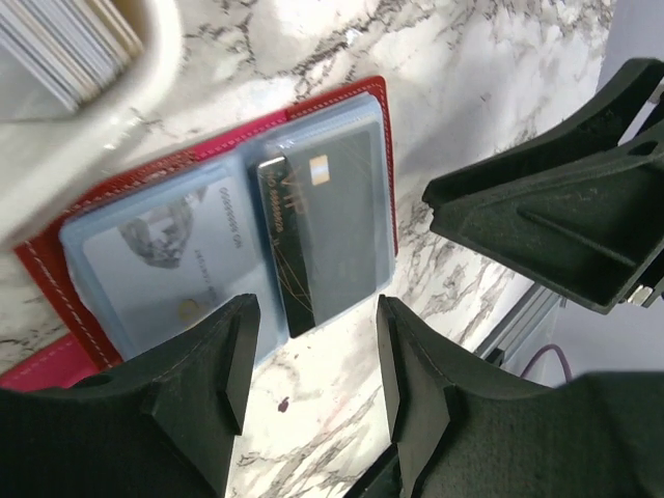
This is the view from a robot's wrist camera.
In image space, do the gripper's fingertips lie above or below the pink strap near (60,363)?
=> above
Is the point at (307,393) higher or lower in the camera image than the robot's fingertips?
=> lower
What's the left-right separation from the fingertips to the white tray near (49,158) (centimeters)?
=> left: 3.8
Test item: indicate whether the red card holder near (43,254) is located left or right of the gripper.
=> left
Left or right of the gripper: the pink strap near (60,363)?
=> left
